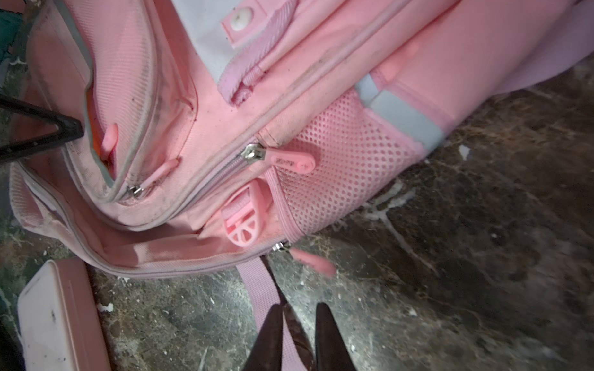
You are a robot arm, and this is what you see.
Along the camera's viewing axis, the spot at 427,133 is 97 millimeters out.
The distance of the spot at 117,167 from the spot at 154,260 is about 70 millimeters.
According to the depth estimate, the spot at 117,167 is 159 millimeters from the camera.
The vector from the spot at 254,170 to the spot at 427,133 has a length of 93 millimeters.
